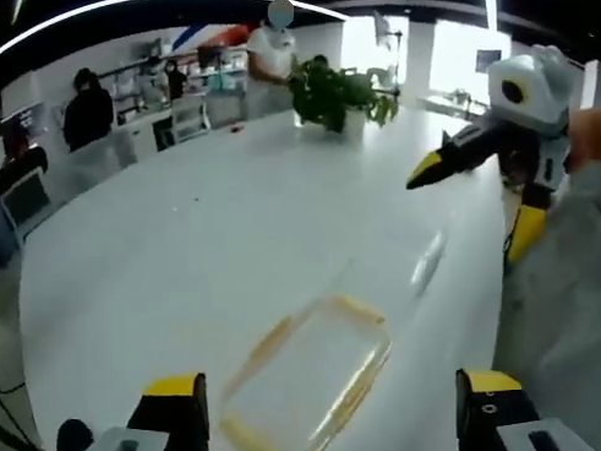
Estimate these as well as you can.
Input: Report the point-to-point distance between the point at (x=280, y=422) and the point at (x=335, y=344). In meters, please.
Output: 0.101
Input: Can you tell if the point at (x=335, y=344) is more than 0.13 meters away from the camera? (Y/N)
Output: Y
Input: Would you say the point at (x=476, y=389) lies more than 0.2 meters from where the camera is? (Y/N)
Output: N
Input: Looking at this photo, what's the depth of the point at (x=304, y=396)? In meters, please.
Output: 0.204
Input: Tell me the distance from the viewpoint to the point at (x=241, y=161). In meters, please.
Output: 0.731
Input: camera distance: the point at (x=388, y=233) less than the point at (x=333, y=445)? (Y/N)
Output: N
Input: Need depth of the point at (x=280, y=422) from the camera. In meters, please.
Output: 0.183
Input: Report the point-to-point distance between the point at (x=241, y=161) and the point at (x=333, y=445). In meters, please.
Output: 0.708
